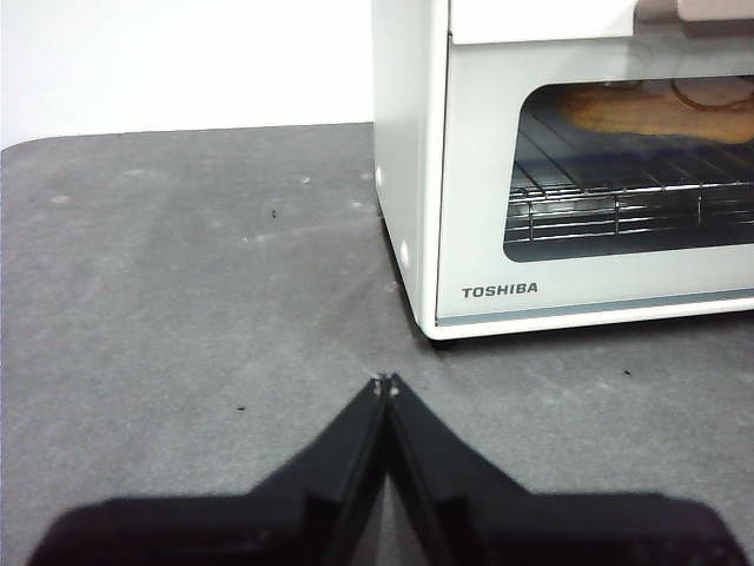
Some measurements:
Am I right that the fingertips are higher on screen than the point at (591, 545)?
yep
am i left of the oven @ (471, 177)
yep
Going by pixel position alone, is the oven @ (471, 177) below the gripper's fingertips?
nope
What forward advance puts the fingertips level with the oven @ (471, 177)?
13.5cm
